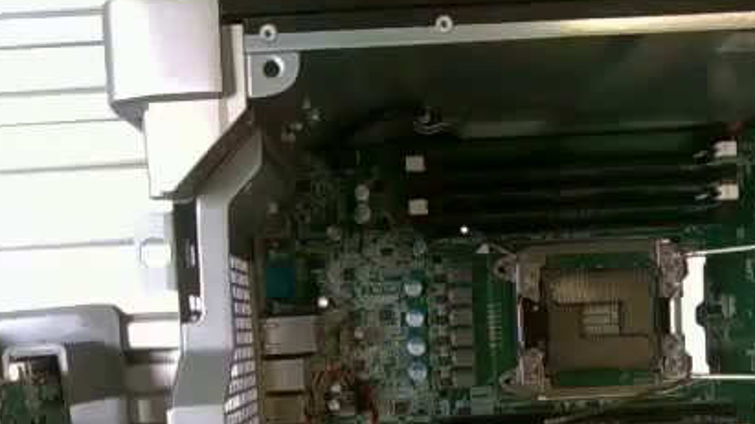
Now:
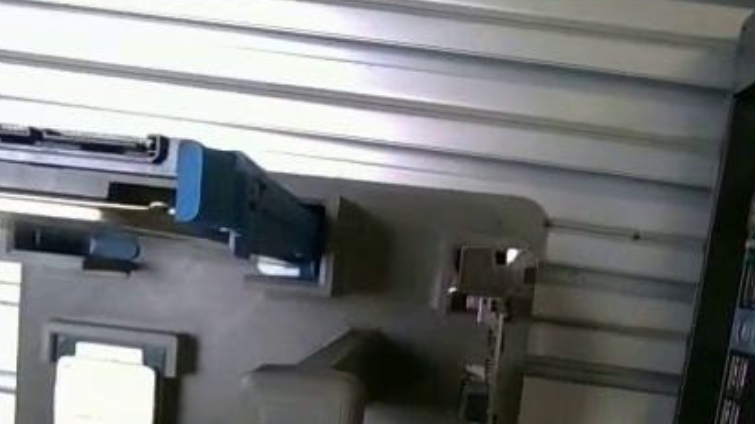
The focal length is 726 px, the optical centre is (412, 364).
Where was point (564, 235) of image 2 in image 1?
[141, 324]
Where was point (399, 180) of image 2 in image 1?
[3, 306]
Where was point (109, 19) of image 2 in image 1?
out of view
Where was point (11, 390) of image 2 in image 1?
out of view
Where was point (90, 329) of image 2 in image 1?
out of view
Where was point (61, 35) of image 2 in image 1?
out of view
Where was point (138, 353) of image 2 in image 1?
out of view
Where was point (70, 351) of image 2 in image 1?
out of view
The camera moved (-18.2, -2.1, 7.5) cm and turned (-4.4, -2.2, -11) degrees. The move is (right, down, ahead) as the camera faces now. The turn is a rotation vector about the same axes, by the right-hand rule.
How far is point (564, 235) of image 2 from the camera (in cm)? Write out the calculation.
In image 1: (141, 324)
Lens distortion: small
Corrected for the turn = (141, 324) rotated by (4.4, 2.2, 11) degrees = (188, 221)
Parallax in x = 188 - 564 = -376 px
Pixels from centre = 188 - 412 = -224 px
Depth = (focal length * move right - pixels from centre * move ahead) / parallax = (726 * (-18.2) - (-224) * 7.5) / (-376) = (-13213.2 - (-1680)) / (-376) = -11533.2 / (-376) = 30.7 cm
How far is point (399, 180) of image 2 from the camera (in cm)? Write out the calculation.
In image 1: (3, 306)
Lens distortion: small
Corrected for the turn = (3, 306) rotated by (4.4, 2.2, 11) degrees = (57, 177)
Parallax in x = 57 - 399 = -342 px
Pixels from centre = 57 - 412 = -355 px
Depth = (focal length * move right - pixels from centre * move ahead) / parallax = (726 * (-18.2) - (-355) * 7.5) / (-342) = (-13213.2 - (-2662.5)) / (-342) = -10550.7 / (-342) = 30.9 cm
